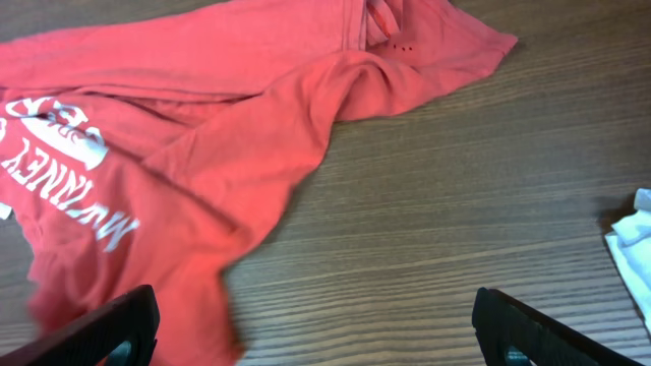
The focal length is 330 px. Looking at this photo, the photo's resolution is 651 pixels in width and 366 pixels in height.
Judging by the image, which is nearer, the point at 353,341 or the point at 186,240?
the point at 353,341

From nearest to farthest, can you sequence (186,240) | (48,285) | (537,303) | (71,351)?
(71,351) < (537,303) < (186,240) < (48,285)

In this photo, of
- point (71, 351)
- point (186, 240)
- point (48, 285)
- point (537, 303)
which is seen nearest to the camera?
point (71, 351)

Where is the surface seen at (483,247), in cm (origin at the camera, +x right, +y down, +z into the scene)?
(13.3, 5.4, 27.1)

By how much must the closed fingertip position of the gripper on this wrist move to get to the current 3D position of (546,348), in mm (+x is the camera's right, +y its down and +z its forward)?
(46, -1, -28)

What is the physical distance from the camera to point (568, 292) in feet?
0.85

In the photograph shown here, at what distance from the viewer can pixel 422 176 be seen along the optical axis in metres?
0.28

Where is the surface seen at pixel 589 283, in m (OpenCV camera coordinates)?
(0.210, 0.079, 0.256)

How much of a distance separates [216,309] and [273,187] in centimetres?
12.6

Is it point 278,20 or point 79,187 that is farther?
point 79,187

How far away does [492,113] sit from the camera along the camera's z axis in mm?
276

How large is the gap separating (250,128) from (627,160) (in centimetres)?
31.4

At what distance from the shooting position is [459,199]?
0.28 meters

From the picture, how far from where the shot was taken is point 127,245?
1.064 ft

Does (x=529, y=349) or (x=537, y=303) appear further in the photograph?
(x=537, y=303)

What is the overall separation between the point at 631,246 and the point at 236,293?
1.047ft

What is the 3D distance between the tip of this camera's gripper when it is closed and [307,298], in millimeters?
211

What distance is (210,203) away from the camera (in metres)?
0.31

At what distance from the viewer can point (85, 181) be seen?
0.34 m

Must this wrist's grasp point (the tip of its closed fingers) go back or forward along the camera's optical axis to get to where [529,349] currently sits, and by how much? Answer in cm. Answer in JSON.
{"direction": "back", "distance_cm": 2.3}

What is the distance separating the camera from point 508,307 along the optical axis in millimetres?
80

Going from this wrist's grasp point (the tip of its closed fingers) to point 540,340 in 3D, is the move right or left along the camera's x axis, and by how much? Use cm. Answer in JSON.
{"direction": "right", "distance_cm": 4.6}

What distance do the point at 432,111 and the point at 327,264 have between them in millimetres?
163

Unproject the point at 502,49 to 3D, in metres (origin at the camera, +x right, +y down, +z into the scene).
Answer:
(0.152, -0.112, 0.275)

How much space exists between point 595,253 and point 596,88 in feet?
0.43

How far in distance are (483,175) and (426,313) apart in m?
0.12

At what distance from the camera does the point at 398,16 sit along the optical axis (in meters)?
0.29
